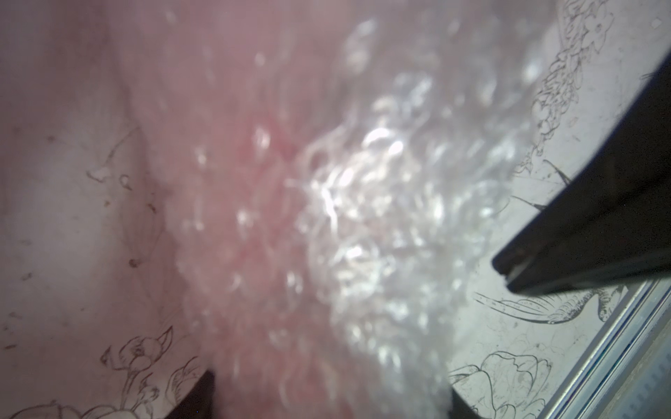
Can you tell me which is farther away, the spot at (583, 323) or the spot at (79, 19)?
Of the spot at (583, 323) and the spot at (79, 19), the more distant from the viewpoint is the spot at (583, 323).
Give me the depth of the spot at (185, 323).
From the viewpoint of this photo, the spot at (185, 323) is 92 millimetres away.
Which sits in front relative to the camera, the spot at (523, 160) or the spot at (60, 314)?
Of the spot at (523, 160) and the spot at (60, 314), the camera is closer to the spot at (60, 314).
